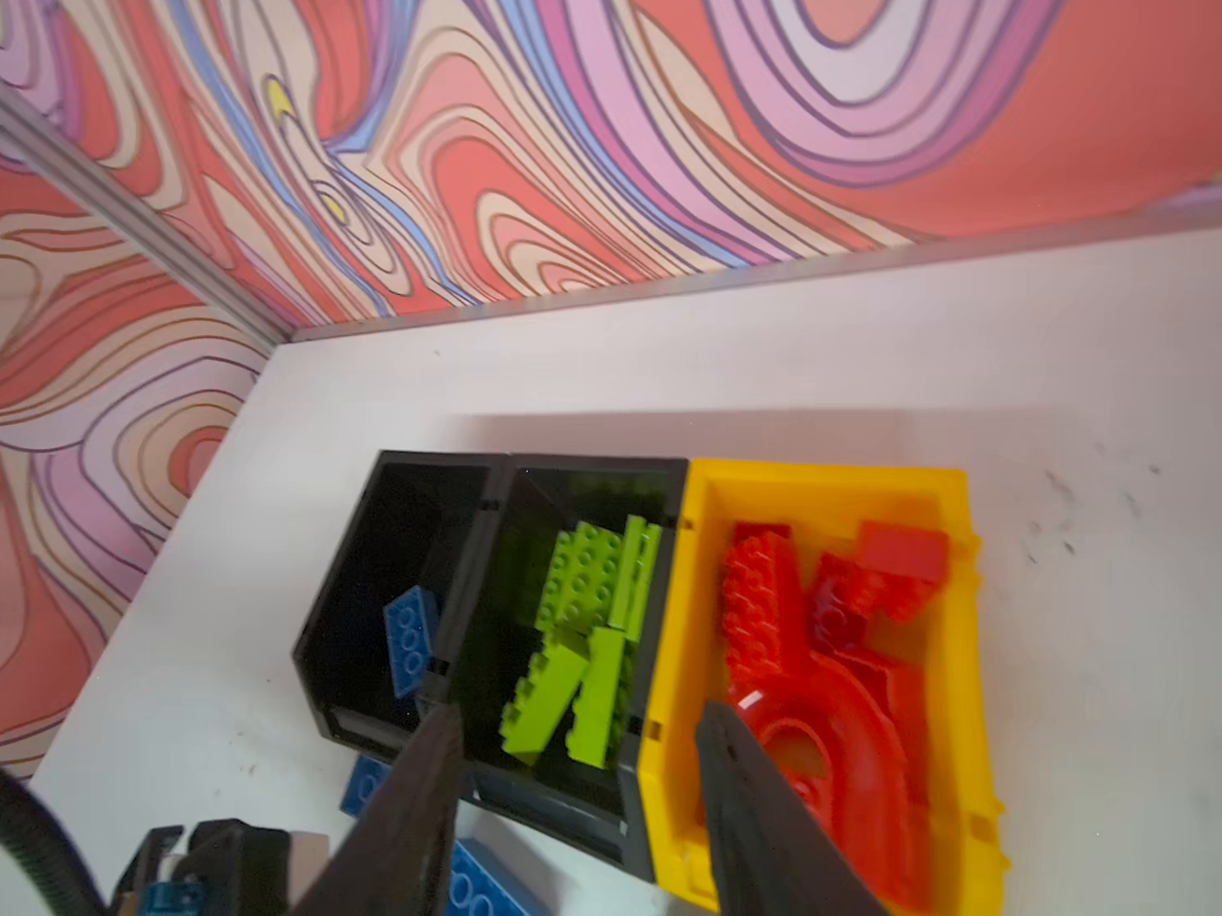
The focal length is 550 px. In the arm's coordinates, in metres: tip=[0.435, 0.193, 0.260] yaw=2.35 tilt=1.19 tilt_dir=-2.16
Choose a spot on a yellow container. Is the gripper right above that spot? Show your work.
Yellow container: pixel (821, 498)
Going straight down, the gripper lands at: (789, 833)
Error right in the picture ≈ 0.054 m
Error up in the picture ≈ 0.116 m
Picture right, in the arm's axes = (cos(yaw), sin(yaw)) = (cos(2.35), sin(2.35)) = (-0.703, 0.711)
Picture up, in the arm's axes = (-sin(yaw), cos(yaw)) = (-0.711, -0.703)
Move = error right * picture right + error up * picture up = 0.054 * (-0.703, 0.711) + 0.116 * (-0.711, -0.703) = (-0.120, -0.043) m
New position = tip + move = (0.435, 0.193) + (-0.120, -0.043) = (0.315, 0.150) m
Distance to move = sqrt((-0.120)^2 + (-0.043)^2) = 0.127 m
Lined up (within 0.02 m)? 0.127 >= 0.02, so no
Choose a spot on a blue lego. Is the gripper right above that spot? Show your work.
Blue lego: pixel (414, 609)
Going straight down, the gripper lands at: (789, 833)
Error right in the picture ≈ -0.227 m
Error up in the picture ≈ 0.132 m
Picture right, in the arm's axes = (cos(yaw), sin(yaw)) = (cos(2.35), sin(2.35)) = (-0.703, 0.711)
Picture up, in the arm's axes = (-sin(yaw), cos(yaw)) = (-0.711, -0.703)
Move = error right * picture right + error up * picture up = -0.227 * (-0.703, 0.711) + 0.132 * (-0.711, -0.703) = (0.066, -0.254) m
New position = tip + move = (0.435, 0.193) + (0.066, -0.254) = (0.501, -0.061) m
Distance to move = sqrt(0.066^2 + (-0.254)^2) = 0.262 m
Lined up (within 0.02 m)? 0.262 >= 0.02, so no
